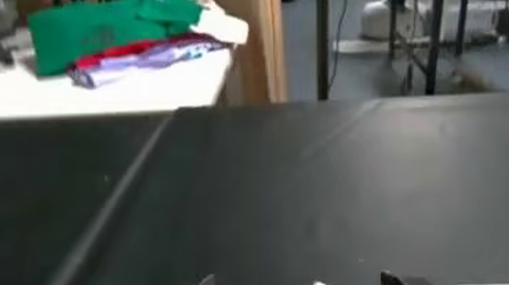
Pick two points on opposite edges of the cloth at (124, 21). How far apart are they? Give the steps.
Real size ≈ 28.1 cm
Opposite edges: (34, 45), (196, 3)
Size in pixels = √((196 − 34)² + (45 − 3)²) = 167 px
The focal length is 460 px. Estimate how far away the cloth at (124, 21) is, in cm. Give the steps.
Distance from the camera = focal length × real size ÷ size in pixels = 460 × 28.1 ÷ 167 = 77.4 cm
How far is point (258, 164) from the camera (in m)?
0.431
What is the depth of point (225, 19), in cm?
81.8
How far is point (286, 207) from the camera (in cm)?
37.1
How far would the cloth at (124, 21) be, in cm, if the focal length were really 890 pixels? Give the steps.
Distance from the camera = focal length × real size ÷ size in pixels = 890 × 28.1 ÷ 167 = 149.8 cm
